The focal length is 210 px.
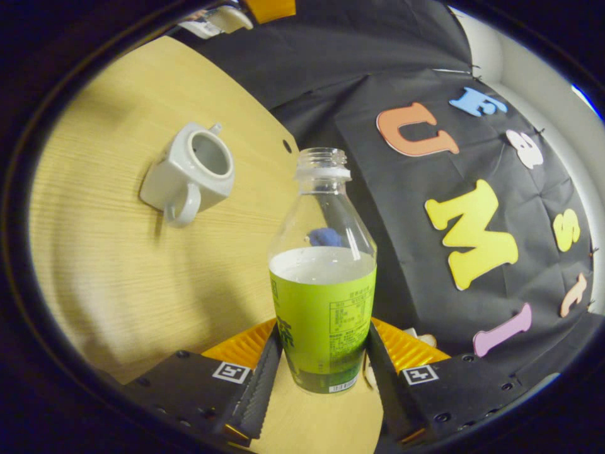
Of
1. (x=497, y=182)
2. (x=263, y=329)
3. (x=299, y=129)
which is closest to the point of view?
(x=263, y=329)

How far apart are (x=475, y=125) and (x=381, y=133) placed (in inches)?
20.20

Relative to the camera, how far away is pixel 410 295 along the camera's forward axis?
519 mm

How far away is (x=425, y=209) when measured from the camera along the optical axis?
56.1cm

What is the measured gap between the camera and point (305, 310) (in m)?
0.088

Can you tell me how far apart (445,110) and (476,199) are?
1.748 ft

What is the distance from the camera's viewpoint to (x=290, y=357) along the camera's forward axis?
0.340 feet

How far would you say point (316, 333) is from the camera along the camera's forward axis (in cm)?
8.9

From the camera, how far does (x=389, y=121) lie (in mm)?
664

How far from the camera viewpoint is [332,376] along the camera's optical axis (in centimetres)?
9.4

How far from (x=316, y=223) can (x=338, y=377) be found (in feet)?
0.374

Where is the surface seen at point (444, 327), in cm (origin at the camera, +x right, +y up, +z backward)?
(44.3, -37.0, -44.7)

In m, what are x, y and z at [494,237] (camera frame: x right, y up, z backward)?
(0.652, -0.036, -0.454)

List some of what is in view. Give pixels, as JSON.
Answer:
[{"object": "white lid", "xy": [228, 17]}, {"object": "water bottle", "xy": [322, 277]}, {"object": "teapot", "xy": [190, 171]}]

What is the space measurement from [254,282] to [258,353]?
0.168 m

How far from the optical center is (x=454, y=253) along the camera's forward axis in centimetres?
50.1

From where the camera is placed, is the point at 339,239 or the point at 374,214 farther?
the point at 374,214

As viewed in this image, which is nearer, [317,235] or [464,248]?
[317,235]
